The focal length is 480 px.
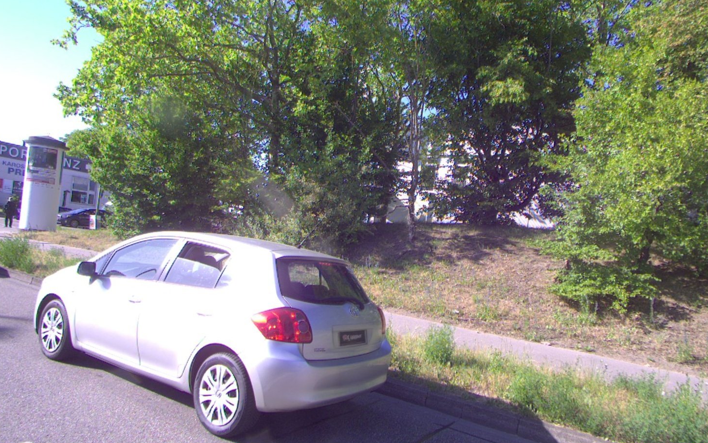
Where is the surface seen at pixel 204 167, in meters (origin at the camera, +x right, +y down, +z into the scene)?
(-5.49, -1.87, 18.22)

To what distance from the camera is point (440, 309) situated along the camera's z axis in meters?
9.96

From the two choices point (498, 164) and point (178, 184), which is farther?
point (178, 184)

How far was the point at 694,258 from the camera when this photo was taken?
9432 millimetres

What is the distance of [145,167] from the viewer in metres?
18.2

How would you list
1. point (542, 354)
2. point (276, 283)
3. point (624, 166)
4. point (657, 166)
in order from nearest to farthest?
point (276, 283) < point (542, 354) < point (657, 166) < point (624, 166)

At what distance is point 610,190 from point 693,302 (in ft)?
9.11

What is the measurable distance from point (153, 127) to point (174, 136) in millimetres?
725

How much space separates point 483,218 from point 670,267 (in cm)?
609

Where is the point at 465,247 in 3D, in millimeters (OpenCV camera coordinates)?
(3182, 713, 13593)

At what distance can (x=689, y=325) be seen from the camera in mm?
8601

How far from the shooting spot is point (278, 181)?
14.8m

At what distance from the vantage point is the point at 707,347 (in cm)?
793

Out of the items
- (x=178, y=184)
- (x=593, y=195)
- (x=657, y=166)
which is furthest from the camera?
(x=178, y=184)

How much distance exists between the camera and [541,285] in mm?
10625

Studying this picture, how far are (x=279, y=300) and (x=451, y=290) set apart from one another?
26.6 feet

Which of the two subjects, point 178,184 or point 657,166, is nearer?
point 657,166

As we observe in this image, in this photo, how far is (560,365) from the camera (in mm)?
6824

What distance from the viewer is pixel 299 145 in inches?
689

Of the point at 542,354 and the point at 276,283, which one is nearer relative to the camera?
the point at 276,283

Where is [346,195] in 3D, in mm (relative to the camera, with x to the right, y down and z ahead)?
(-228, -761, 14818)

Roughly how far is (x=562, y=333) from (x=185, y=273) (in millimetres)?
7030

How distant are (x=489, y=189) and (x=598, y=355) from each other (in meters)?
8.15
